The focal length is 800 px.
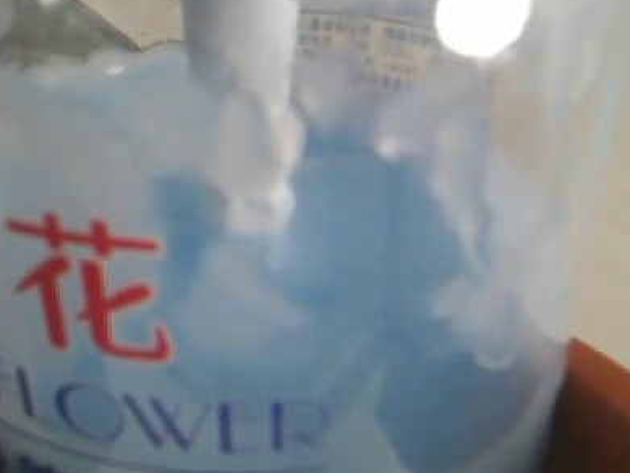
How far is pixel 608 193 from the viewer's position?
1.365 feet

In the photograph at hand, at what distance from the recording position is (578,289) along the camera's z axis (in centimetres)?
34.9

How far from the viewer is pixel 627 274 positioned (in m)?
0.378

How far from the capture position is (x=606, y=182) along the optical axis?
0.419 m

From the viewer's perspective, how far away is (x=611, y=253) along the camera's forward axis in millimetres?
384
